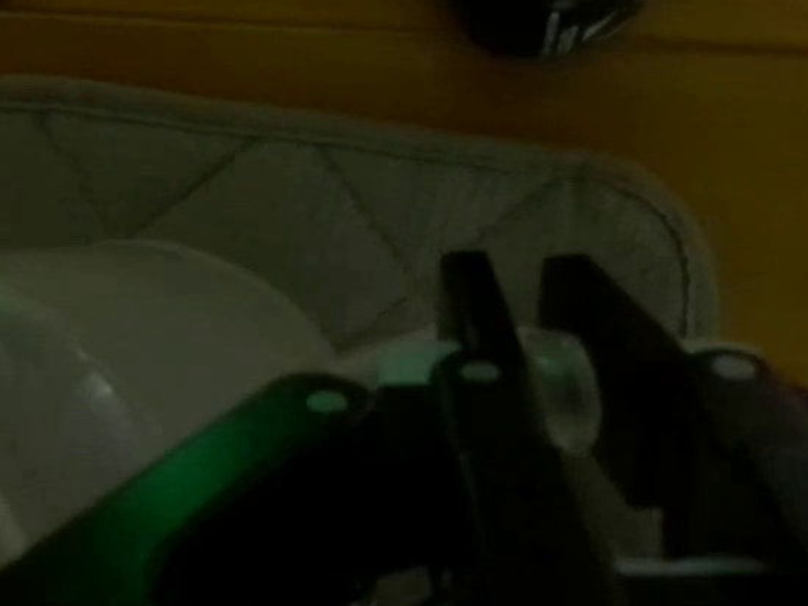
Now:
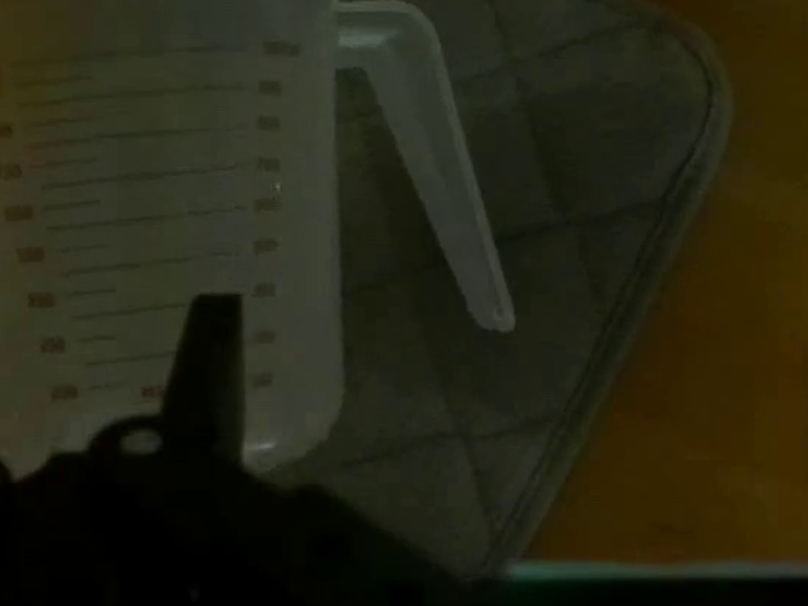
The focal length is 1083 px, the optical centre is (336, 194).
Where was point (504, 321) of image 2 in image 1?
out of view
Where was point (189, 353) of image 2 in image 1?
on the gripper
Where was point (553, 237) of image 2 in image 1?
hidden
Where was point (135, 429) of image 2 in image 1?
on the gripper
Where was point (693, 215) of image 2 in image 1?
hidden
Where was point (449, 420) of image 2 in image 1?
out of view
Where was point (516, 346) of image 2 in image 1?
out of view
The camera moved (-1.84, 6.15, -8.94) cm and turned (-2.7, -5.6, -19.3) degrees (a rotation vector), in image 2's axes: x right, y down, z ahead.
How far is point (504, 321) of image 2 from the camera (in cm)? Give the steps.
In image 1: out of view, so can't triangulate
Depth by eye ≈ 33.4 cm
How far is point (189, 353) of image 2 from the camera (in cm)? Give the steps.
In image 1: it moves with the camera, so can't triangulate
Depth by eye ≈ 13.6 cm
